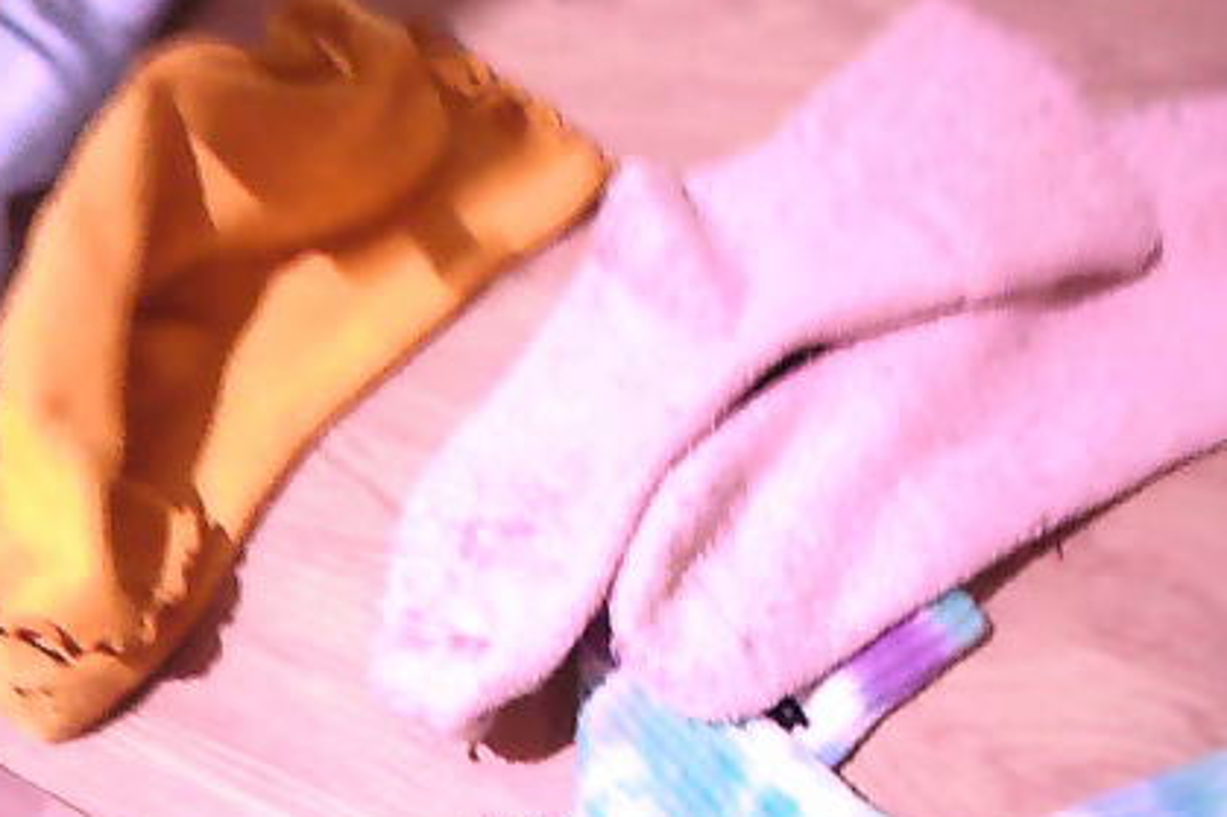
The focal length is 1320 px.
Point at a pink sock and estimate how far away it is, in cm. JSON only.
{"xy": [941, 180], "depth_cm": 30.7}
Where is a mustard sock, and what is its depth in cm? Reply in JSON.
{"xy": [265, 224], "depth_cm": 35.7}
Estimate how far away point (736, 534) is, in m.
0.28
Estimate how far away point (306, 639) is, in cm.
33.5
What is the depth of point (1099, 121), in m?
0.31
